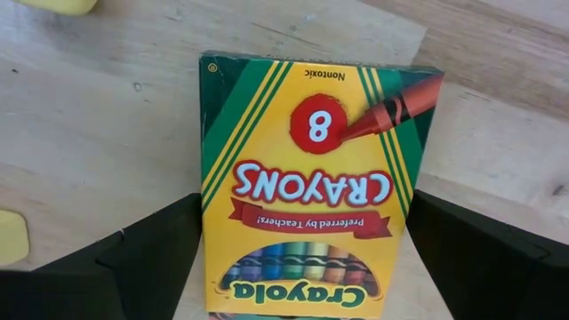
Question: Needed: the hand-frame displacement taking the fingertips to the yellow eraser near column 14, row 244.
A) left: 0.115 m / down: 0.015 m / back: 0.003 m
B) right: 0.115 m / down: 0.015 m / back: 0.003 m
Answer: A) left: 0.115 m / down: 0.015 m / back: 0.003 m

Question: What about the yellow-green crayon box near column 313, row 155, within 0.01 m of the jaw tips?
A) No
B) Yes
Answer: A) No

